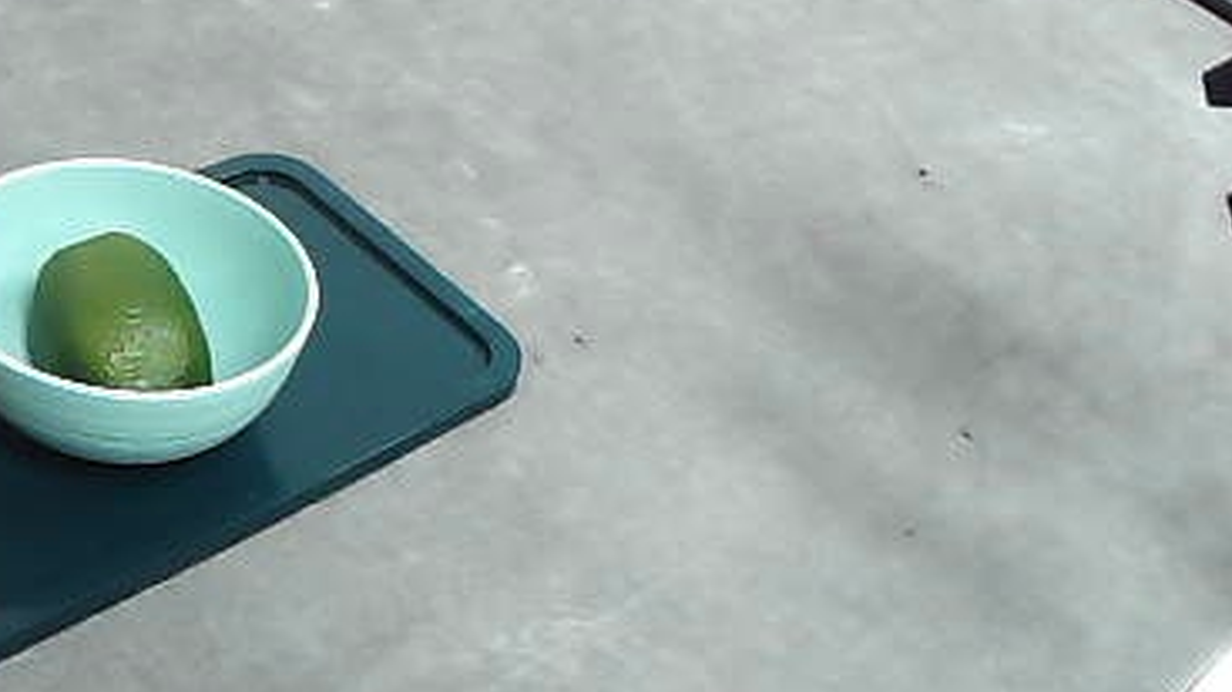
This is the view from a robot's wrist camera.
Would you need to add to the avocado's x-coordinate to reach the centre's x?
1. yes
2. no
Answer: 1
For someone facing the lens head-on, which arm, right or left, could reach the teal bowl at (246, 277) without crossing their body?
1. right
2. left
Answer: 1
